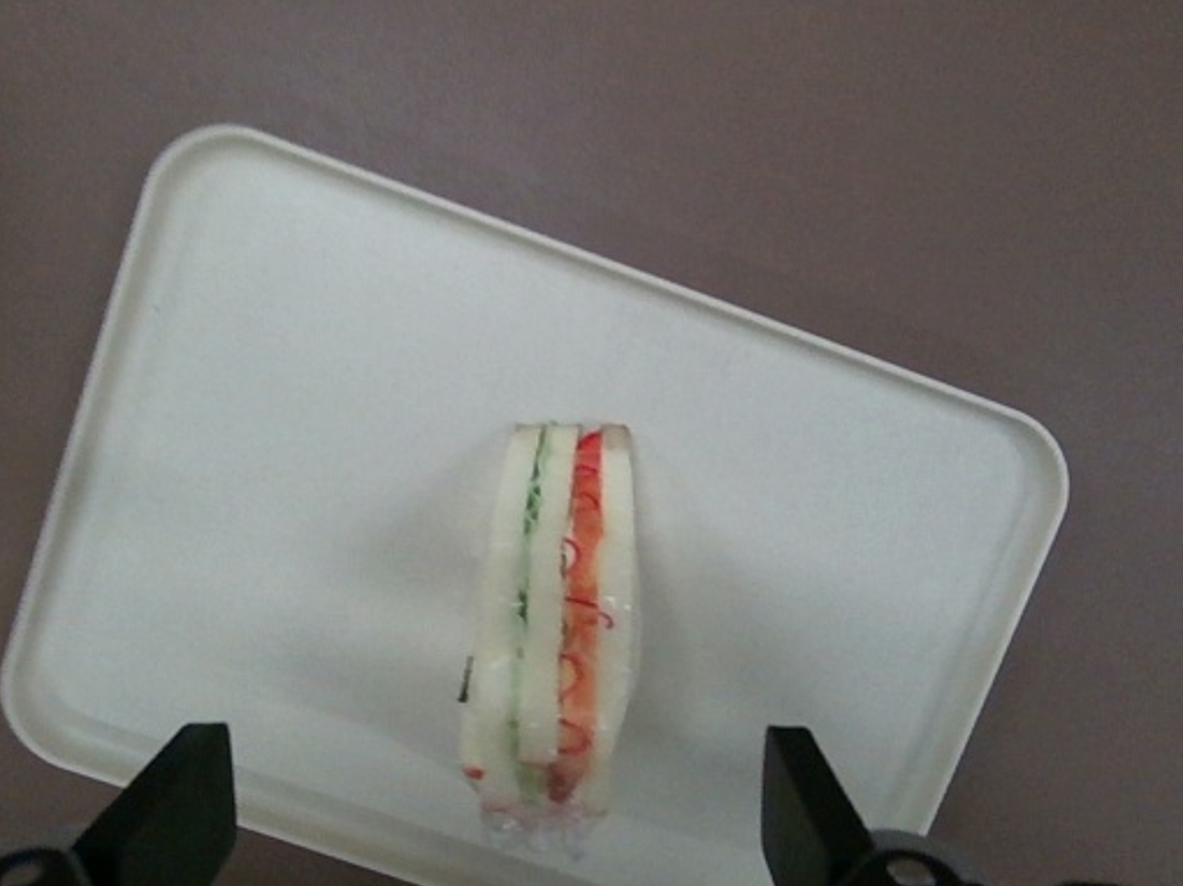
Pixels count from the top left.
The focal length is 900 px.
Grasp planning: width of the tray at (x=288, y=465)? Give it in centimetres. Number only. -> 27.1
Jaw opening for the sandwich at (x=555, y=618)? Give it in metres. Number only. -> 0.058
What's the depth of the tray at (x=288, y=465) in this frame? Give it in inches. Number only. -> 14.2
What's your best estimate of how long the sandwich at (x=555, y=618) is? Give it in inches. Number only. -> 5.9
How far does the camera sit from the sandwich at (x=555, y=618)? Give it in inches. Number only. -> 12.4
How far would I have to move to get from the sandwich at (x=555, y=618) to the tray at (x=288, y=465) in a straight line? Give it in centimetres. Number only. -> 12.9
